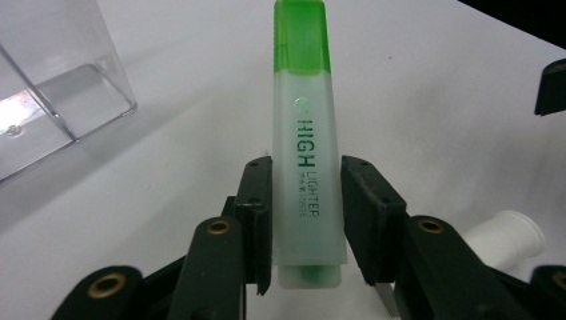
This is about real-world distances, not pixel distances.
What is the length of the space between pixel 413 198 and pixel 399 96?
90 mm

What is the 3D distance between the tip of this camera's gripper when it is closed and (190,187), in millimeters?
82

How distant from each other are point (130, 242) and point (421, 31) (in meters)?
0.31

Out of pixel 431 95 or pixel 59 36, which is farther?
pixel 431 95

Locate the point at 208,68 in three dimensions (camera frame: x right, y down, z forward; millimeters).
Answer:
(-56, -70, 220)

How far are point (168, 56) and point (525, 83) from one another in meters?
0.31

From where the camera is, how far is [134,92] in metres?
0.20

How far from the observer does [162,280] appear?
6.4 cm

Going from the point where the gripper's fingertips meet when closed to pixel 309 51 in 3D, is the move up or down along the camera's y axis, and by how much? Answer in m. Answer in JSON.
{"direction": "up", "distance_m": 0.045}

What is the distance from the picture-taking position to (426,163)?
19.7 centimetres

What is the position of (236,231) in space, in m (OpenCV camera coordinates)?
(-0.010, 0.016, 0.066)

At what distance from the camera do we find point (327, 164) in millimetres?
88

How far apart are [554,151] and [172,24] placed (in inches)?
12.57

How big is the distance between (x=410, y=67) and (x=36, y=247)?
0.28m

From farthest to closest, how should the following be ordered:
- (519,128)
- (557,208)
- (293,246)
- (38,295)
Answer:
1. (519,128)
2. (557,208)
3. (38,295)
4. (293,246)

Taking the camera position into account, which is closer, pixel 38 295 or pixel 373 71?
pixel 38 295

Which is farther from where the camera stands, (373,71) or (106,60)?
(373,71)

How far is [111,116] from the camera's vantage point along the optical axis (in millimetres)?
184

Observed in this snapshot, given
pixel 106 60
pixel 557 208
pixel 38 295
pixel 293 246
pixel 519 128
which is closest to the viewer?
pixel 293 246

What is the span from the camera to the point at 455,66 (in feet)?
0.86

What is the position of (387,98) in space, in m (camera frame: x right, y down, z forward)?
(0.082, -0.049, 0.227)

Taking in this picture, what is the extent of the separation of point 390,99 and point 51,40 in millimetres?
212

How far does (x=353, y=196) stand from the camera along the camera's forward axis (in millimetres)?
83

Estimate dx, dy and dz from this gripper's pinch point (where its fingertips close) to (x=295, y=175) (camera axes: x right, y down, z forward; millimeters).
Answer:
(-6, -3, -27)

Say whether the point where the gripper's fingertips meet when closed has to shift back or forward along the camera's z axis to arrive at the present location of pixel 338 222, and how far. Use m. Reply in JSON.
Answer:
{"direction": "back", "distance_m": 0.030}

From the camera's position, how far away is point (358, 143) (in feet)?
0.65

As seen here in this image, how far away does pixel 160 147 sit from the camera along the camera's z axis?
0.18m
